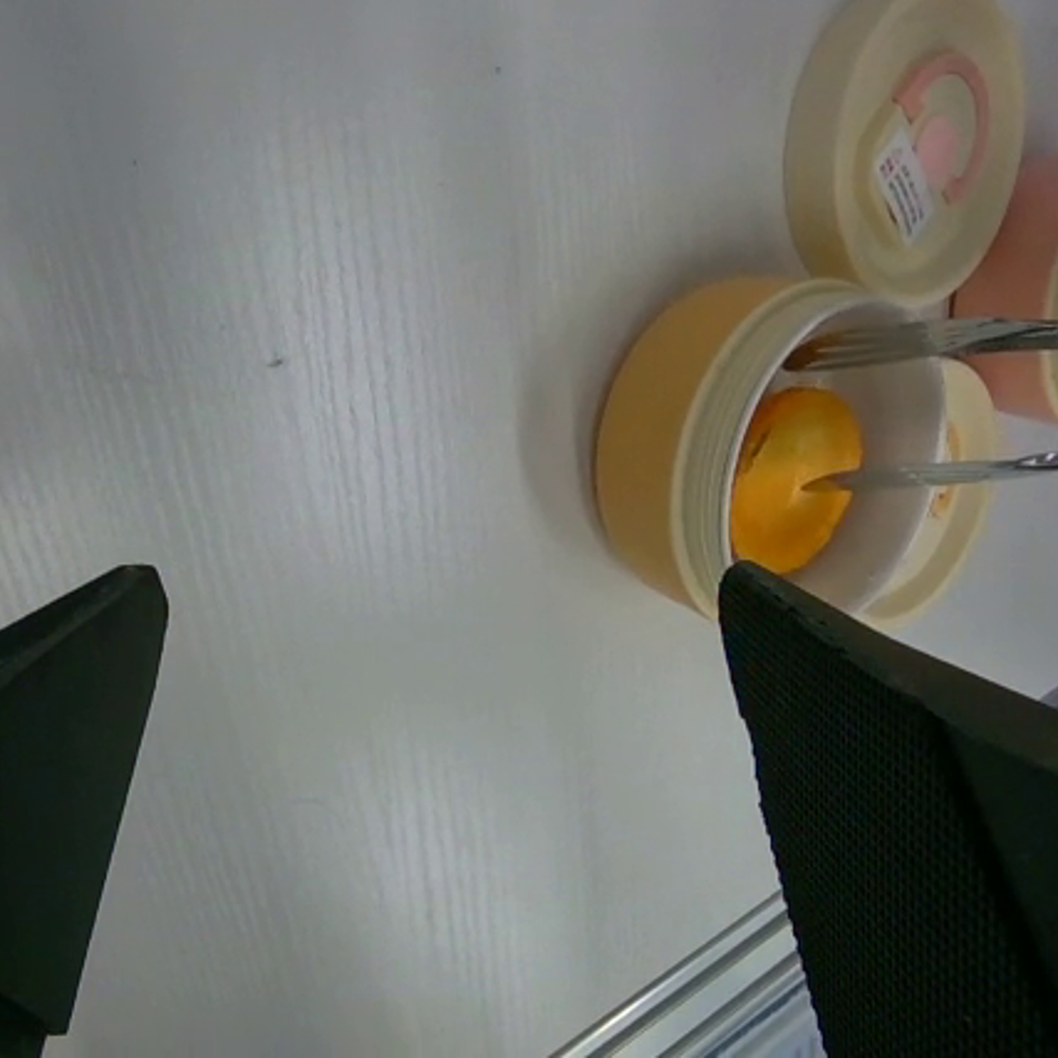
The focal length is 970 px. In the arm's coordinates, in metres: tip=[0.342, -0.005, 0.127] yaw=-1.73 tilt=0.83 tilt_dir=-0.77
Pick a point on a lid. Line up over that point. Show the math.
Lid: pixel (905, 122)
Where the gripper would land: (202, 458)
Gap right in the image ≈ 0.252 m
Gap up in the image ≈ 0.091 m
Image right, in the arm's axes = (cos(yaw), sin(yaw)) = (cos(-1.73), sin(-1.73)) = (-0.159, -0.987)
Image up, in the arm's axes = (-sin(yaw), cos(yaw)) = (0.987, -0.159)
Move = gap right × image right + gap up × image up = 0.252 × (-0.159, -0.987) + 0.091 × (0.987, -0.159) = (0.050, -0.263) m
New position = tip + move = (0.342, -0.005) + (0.050, -0.263) = (0.392, -0.268) m
Length of the move = √(0.050² + (-0.263)²) = 0.268 m
Lined up before moving (within 0.02 m)? 0.268 ≥ 0.02, so no
